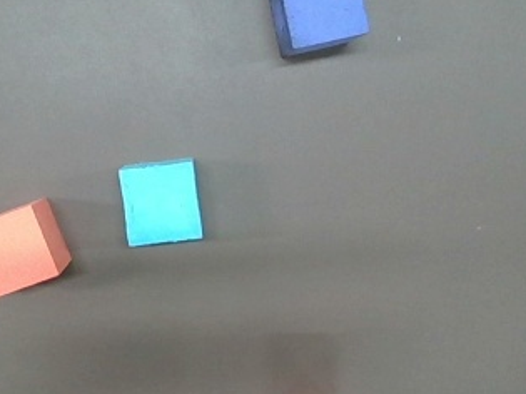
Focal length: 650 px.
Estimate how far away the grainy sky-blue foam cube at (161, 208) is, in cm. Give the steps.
True size ≈ 6.2 cm
Edge pixels: (155, 163), (166, 242)
Size in pixels = √((166 − 155)² + (242 − 163)²) = 80 px
Depth = focal length × true size / size in pixels = 650 × 6.2 / 80 = 50.4 cm
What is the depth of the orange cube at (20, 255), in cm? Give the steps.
True size ≈ 6.1 cm
Edge pixels: (3, 212), (32, 285)
Size in pixels = √((32 − 3)² + (285 − 212)²) = 79 px
Depth = focal length × true size / size in pixels = 650 × 6.1 / 79 = 50.2 cm
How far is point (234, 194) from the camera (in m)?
0.560
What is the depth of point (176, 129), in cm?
55.1
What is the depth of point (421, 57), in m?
0.540
